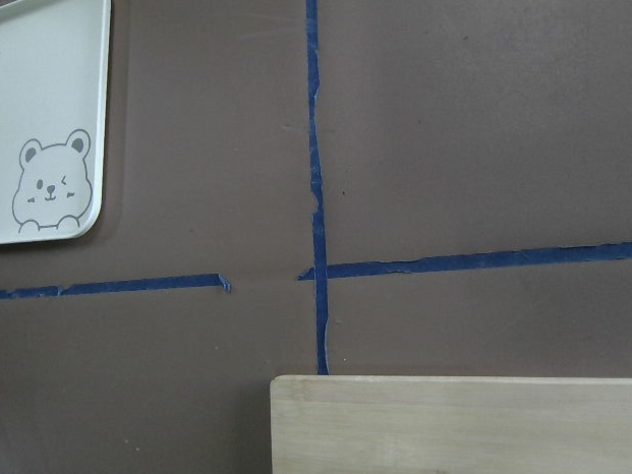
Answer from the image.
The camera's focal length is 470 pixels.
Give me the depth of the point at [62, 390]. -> Depth: 17.3 inches.
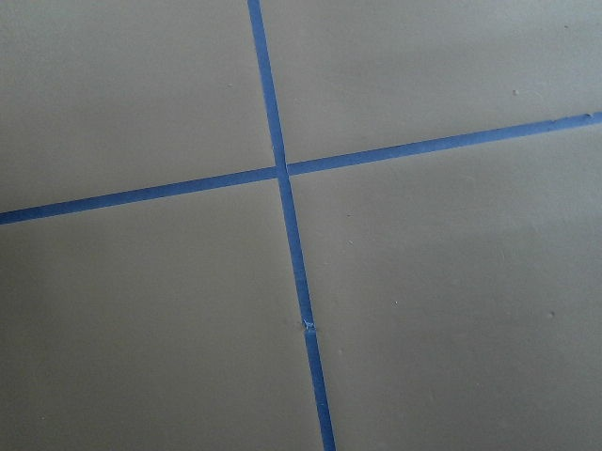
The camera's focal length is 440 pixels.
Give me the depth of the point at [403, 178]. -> Depth: 14.6 inches.
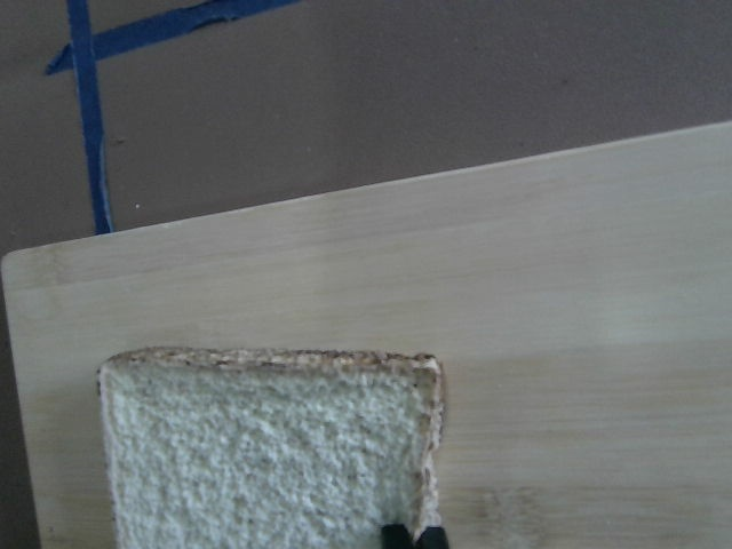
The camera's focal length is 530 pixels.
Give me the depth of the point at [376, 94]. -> Depth: 6.9 inches.
